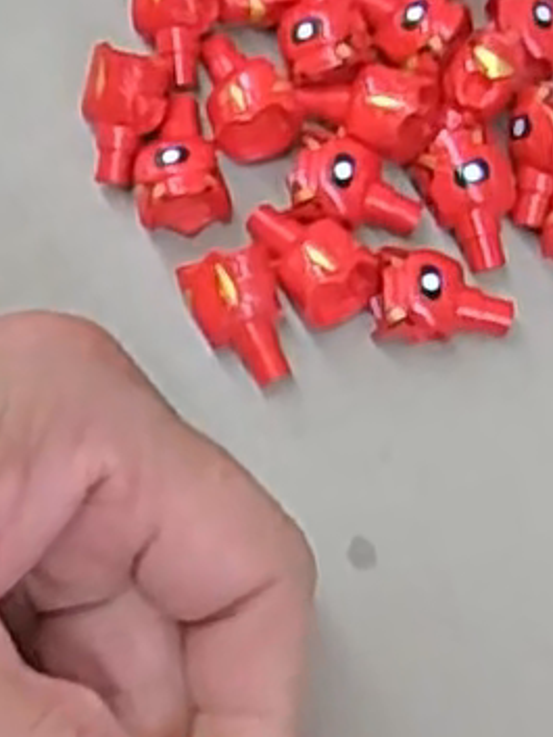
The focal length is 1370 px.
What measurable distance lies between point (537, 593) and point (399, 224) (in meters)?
0.072

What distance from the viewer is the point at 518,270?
25.5cm

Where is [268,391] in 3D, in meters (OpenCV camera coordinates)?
(-0.002, 0.004, 0.253)

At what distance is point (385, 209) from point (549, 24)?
47 millimetres

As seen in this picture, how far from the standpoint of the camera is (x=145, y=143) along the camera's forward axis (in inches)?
10.11

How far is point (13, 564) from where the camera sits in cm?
18.5

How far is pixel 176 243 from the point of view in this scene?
260mm

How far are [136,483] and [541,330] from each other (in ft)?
0.324

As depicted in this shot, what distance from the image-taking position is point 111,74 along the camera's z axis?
0.833 ft

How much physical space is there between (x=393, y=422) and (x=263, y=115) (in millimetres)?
61

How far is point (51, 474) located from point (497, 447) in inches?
3.81

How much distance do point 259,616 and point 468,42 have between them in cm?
11.8

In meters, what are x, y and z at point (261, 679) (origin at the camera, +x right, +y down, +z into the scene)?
(-0.002, 0.044, 0.195)

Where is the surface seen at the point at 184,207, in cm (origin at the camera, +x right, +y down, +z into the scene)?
(-1.7, -3.0, 25.7)

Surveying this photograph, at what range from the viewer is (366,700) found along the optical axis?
0.777ft

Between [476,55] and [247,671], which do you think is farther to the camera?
[476,55]

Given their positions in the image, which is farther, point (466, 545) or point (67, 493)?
point (466, 545)

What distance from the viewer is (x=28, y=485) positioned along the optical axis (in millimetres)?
182

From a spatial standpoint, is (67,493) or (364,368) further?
(364,368)

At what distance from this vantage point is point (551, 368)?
0.252m

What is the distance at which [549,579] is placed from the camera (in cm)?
24.1
